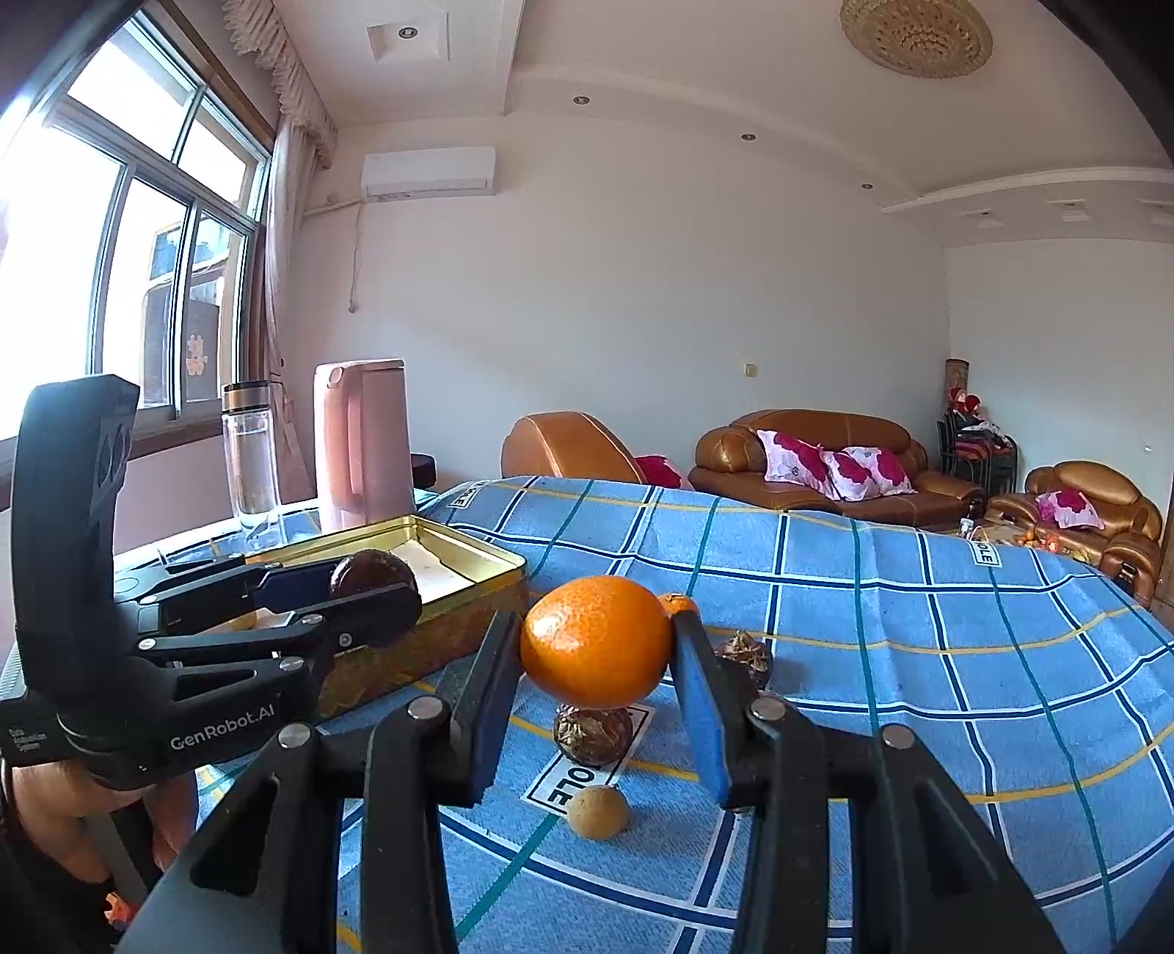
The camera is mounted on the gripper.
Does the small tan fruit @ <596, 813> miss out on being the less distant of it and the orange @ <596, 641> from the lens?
yes
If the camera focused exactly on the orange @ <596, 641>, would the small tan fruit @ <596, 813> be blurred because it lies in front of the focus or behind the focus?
behind the focus
